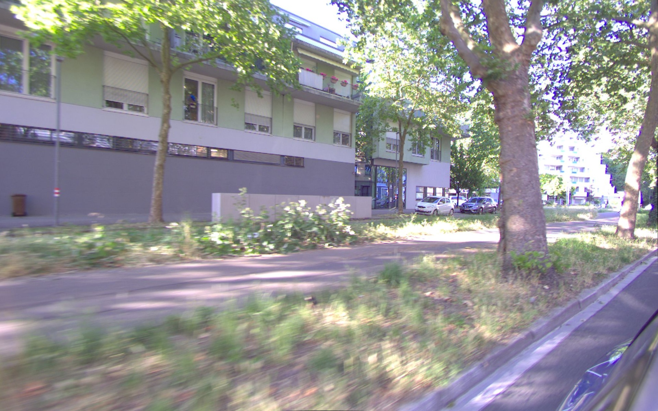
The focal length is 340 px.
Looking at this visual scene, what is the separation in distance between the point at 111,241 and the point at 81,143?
1667cm

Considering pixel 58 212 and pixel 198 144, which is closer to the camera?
pixel 58 212

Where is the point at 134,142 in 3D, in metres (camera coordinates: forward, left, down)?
(19.69, 11.01, -3.31)

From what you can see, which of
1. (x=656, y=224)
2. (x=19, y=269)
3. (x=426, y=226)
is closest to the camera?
(x=19, y=269)

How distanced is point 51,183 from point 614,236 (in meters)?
21.9

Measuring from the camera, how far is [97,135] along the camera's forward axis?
54.2 ft

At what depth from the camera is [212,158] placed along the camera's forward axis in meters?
20.2

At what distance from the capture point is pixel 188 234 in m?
6.91

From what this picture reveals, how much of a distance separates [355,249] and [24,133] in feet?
57.9

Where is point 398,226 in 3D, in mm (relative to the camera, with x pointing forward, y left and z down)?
(11253, -2440, 789)

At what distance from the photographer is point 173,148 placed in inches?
737

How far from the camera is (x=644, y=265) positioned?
27.0ft

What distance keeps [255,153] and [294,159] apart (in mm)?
3005

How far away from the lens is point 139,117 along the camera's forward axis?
17.7m

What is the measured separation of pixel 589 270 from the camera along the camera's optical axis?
21.3 ft

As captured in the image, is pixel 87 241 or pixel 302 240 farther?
pixel 302 240

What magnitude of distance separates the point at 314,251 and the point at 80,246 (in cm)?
415

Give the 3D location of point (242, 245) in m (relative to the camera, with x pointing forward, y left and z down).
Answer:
(7.16, 1.73, 0.90)

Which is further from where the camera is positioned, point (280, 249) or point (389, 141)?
point (389, 141)

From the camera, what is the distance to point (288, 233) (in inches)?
310

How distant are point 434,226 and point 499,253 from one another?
6253 millimetres

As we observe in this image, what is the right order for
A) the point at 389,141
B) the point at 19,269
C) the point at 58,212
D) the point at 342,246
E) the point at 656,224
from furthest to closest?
the point at 389,141 > the point at 656,224 > the point at 58,212 > the point at 342,246 > the point at 19,269

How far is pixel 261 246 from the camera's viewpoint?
725 centimetres
